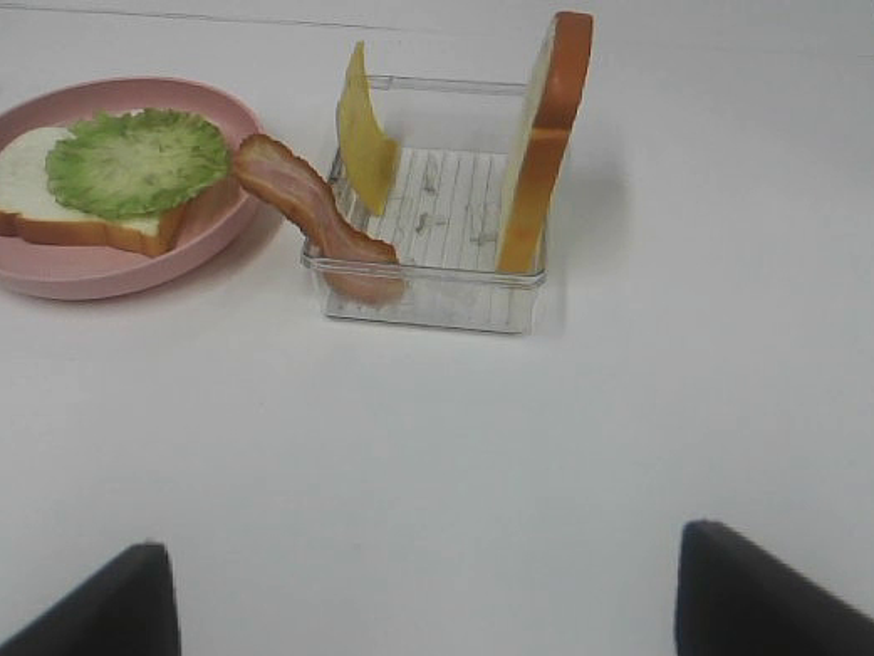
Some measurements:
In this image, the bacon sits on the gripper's left.
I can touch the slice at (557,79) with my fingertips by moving three inches to the right, two inches up and fourteen inches forward.
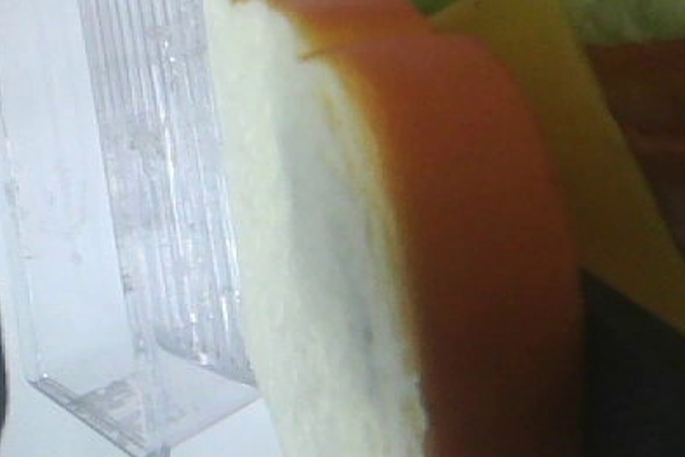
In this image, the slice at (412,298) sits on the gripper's right.
